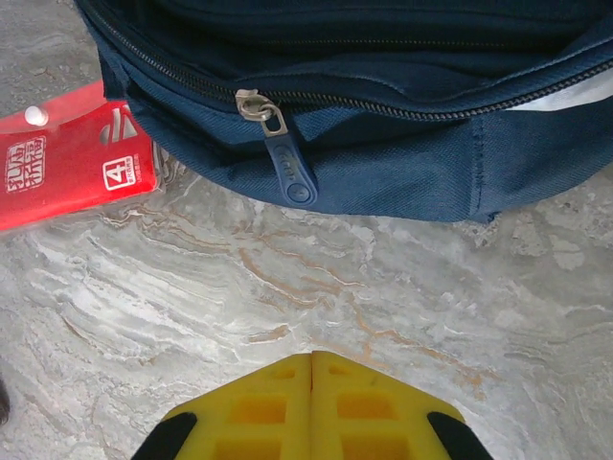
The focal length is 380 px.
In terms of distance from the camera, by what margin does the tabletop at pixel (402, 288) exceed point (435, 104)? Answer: 70 millimetres
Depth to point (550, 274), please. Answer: 169 millimetres
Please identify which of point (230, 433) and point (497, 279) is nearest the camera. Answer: Point (230, 433)
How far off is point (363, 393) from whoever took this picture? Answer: 71 millimetres
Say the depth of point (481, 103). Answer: 115 millimetres
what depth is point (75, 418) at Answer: 235 millimetres
